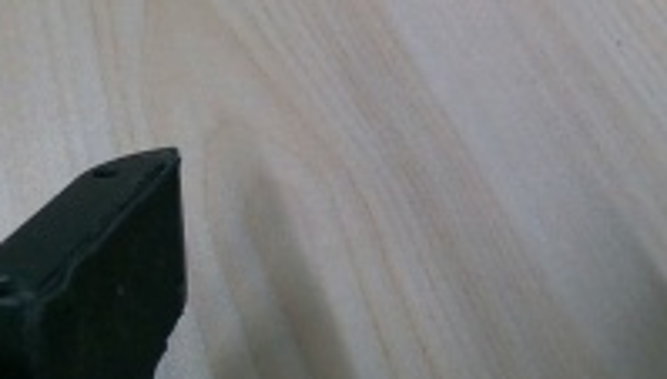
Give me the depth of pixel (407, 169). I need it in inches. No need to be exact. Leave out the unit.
5
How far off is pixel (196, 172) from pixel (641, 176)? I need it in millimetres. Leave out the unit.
76
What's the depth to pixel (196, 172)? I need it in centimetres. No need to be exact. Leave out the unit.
13
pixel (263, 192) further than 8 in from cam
no
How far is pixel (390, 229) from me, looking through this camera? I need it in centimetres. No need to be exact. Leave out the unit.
12
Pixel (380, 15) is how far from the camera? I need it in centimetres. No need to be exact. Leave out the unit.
14
